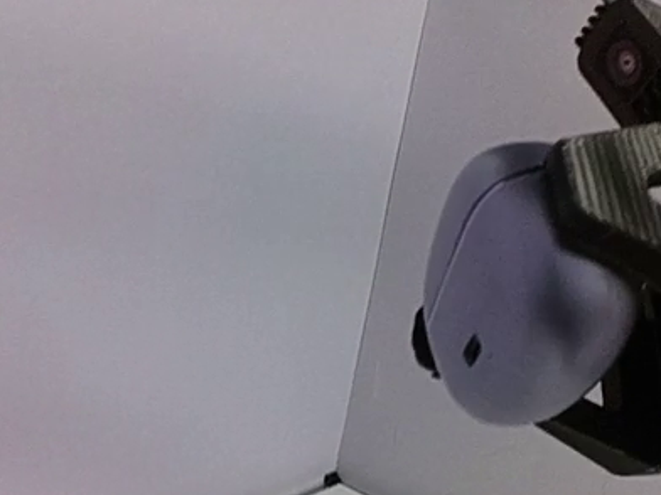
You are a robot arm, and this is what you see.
How much distance separates the camera from the spot at (83, 494) in centimetres? Maybe 57.3 cm.
Straight-line distance, the grey-blue charging case at (516, 295) to the spot at (83, 494) in centimetres? Just about 63.7 cm.
Tell me the distance between the camera and the grey-blue charging case at (516, 295). I need it in centimetres. Estimated at 8.9 cm.
distance camera the spot at (479, 433)
I need it in centimetres. It's about 82.5 cm away.
The spot at (127, 63) is how far from the camera in centimetres? 53.9 cm, roughly.
In the actual world, the spot at (48, 209) is how far from the spot at (479, 433) in centimetres? Roughly 67.5 cm.
the spot at (48, 209) or the spot at (370, 253) nearer to camera The spot at (48, 209), I think.
